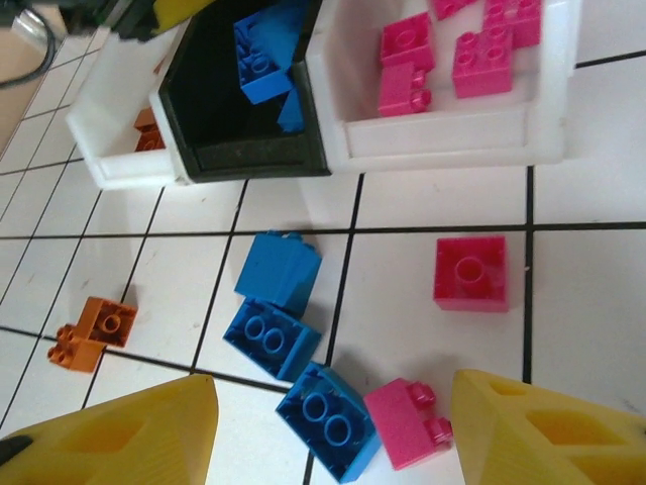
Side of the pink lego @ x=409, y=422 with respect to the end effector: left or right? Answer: right
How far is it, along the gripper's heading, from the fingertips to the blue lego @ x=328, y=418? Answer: about 6.7 cm
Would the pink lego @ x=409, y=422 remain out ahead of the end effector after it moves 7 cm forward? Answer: no
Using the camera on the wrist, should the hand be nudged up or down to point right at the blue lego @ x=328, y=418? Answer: down
